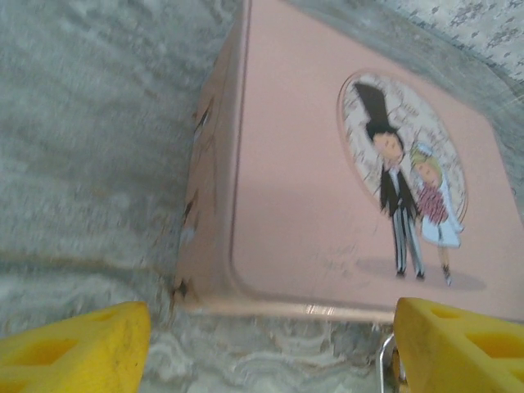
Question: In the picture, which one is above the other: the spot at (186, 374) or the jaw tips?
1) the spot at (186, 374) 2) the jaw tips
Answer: 2

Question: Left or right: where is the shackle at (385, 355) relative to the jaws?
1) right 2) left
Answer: 1

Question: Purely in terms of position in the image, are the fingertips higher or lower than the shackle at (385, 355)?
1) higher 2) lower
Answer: 1

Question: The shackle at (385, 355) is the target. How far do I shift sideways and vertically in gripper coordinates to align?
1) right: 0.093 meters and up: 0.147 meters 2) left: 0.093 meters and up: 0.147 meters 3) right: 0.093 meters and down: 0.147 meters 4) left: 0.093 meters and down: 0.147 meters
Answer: 3

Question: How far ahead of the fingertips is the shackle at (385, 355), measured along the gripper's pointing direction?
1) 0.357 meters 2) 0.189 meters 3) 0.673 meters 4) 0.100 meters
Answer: 4

